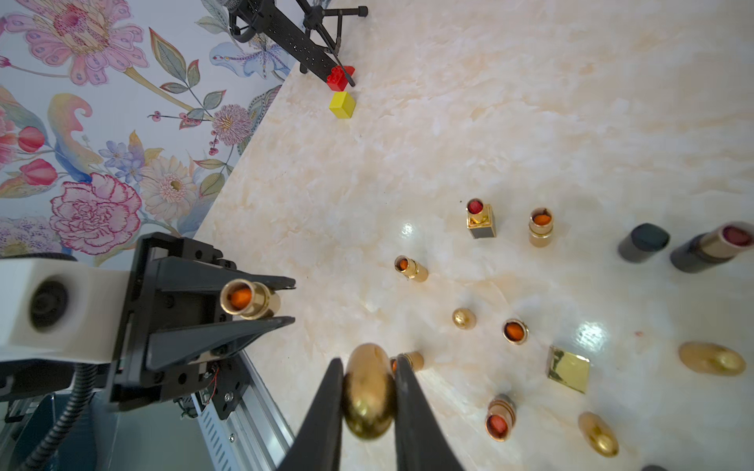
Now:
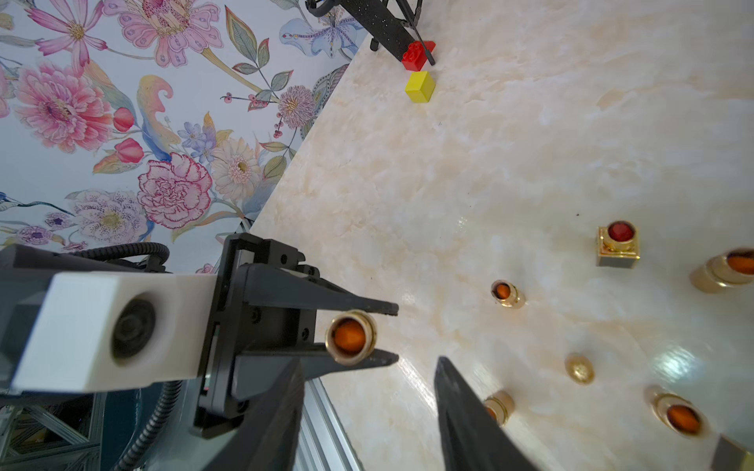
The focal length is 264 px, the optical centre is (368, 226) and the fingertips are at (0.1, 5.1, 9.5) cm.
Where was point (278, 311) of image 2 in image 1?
[194, 300]
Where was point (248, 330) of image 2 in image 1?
[162, 313]
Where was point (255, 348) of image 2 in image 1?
[169, 327]
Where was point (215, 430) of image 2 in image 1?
[132, 403]
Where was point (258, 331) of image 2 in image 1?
[173, 315]
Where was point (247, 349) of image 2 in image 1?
[161, 328]
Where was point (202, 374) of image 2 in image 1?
[117, 357]
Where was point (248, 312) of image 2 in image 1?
[162, 299]
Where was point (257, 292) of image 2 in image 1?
[169, 280]
